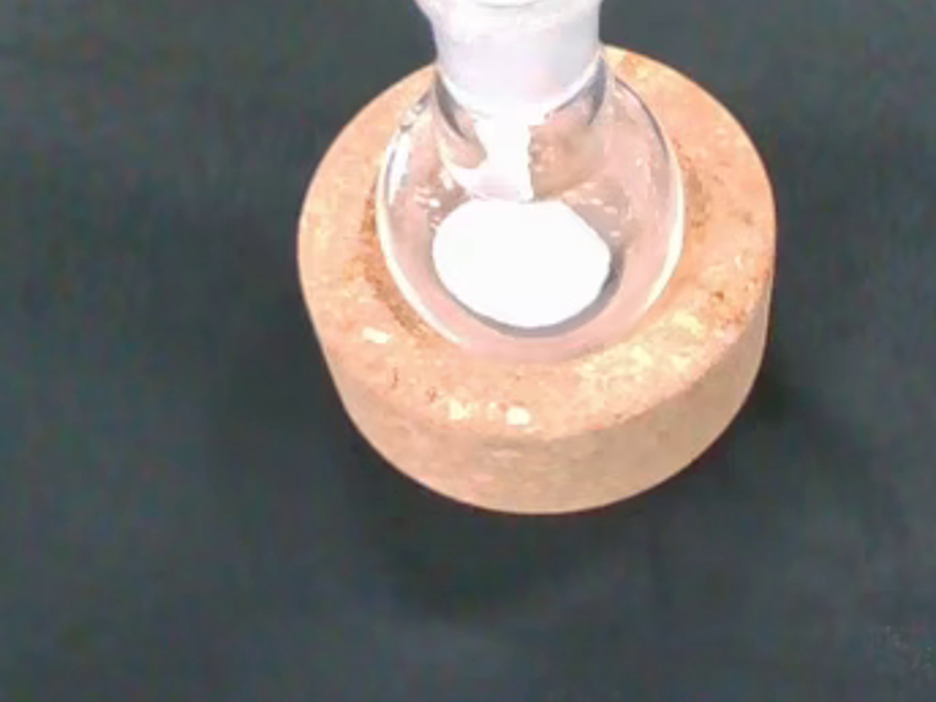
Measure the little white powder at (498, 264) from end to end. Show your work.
True size ~ 2.8 cm
Endpoints: (436, 262), (610, 268)
Size in pixels = sqrt((610 - 436)**2 + (268 - 262)**2) = 174 px
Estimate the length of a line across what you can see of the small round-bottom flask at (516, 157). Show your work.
True size ~ 4.6 cm
Endpoints: (387, 157), (673, 157)
Size in pixels = 673 - 387 = 286 px
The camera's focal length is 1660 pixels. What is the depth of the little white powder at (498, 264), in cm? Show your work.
Depth = focal length * true size / size in pixels = 1660 * 2.8 / 174 = 26.7 cm
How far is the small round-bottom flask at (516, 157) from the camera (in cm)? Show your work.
Depth = focal length * true size / size in pixels = 1660 * 4.6 / 286 = 26.7 cm
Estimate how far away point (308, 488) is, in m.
0.29
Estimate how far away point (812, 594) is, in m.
0.27
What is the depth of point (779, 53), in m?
0.33
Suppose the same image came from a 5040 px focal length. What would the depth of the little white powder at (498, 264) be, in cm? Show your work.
Depth = focal length * true size / size in pixels = 5040 * 2.8 / 174 = 81.1 cm
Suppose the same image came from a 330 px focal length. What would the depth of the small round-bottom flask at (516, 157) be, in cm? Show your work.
Depth = focal length * true size / size in pixels = 330 * 4.6 / 286 = 5.3 cm
